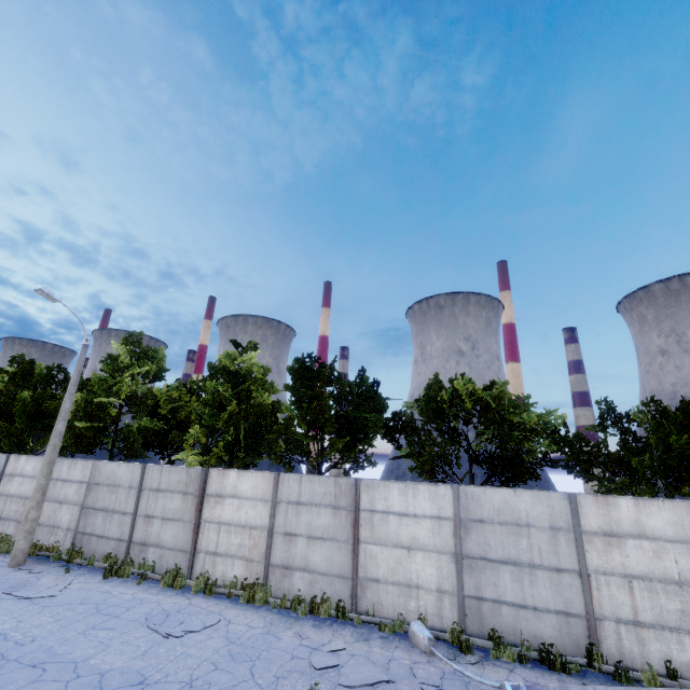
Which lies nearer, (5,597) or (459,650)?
(459,650)

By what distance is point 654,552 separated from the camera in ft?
27.8

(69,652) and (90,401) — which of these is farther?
(90,401)

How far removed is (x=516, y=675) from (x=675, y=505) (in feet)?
18.5

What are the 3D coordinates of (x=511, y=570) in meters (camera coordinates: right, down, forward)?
(4.47, 6.07, 9.27)

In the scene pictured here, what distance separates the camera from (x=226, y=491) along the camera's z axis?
41.7ft

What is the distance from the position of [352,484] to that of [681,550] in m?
8.47

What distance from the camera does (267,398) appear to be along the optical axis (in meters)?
18.4

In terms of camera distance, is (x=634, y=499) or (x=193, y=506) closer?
(x=634, y=499)

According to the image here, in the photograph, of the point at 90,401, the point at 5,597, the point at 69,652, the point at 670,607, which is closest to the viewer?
the point at 69,652

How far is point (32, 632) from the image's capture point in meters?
8.19

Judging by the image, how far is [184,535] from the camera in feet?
41.4

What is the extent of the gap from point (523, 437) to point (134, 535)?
52.5 ft

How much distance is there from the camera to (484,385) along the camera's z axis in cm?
1725

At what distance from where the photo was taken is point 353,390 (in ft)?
54.2

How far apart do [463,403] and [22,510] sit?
2048 centimetres

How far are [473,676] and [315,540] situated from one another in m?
5.46

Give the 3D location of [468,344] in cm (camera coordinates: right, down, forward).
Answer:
(2811, -12, 7856)

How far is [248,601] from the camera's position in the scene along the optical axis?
34.4 ft

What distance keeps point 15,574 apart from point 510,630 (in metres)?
15.9

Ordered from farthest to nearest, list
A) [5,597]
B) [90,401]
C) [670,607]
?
[90,401], [5,597], [670,607]

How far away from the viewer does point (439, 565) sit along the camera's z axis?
982 cm

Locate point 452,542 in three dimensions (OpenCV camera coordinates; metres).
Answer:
(3.08, 5.67, 9.89)
